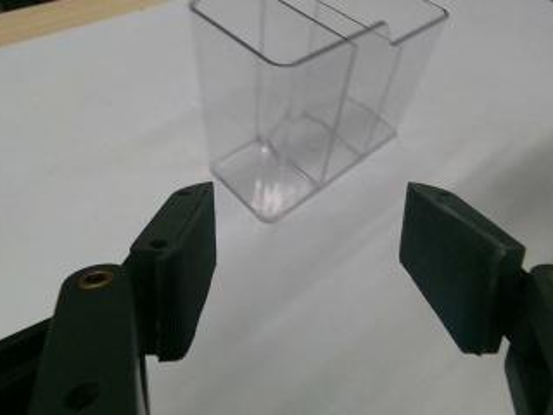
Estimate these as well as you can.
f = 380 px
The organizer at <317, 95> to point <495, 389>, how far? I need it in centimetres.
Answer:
15.5
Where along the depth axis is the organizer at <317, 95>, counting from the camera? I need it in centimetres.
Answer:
15.9
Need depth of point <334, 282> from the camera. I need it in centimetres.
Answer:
19.6
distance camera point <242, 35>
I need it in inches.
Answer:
7.6
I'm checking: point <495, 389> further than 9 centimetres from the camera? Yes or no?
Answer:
Yes
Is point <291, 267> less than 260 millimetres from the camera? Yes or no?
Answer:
Yes
